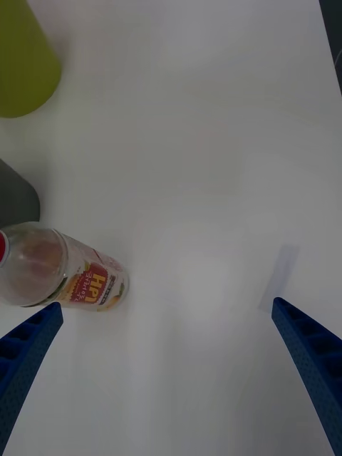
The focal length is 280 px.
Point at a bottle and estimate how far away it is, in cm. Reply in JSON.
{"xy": [61, 274], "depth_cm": 21.5}
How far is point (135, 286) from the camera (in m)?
0.348
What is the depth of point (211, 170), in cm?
36.8
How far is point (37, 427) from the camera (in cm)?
32.8
